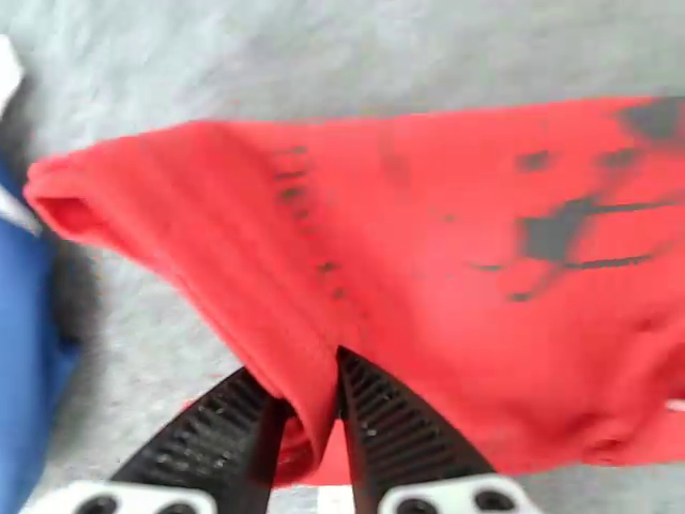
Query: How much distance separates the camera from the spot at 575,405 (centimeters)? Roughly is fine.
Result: 16
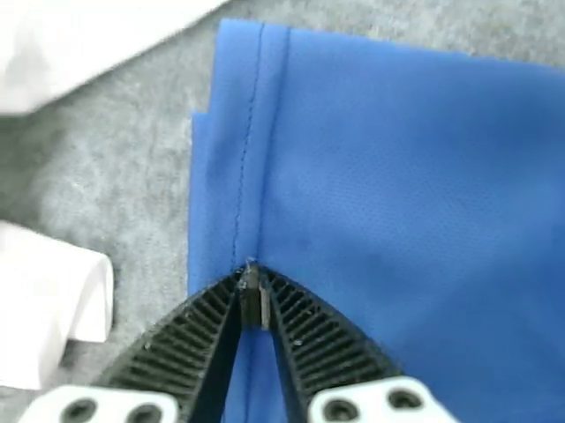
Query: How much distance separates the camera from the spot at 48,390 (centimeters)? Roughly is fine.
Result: 13
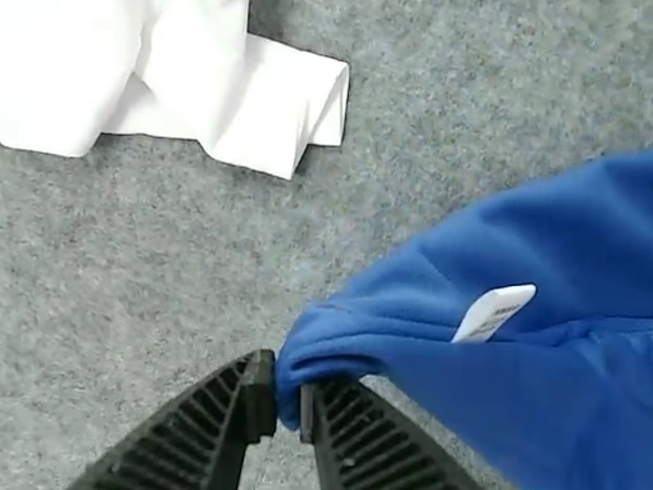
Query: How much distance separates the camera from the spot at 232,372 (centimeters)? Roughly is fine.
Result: 12
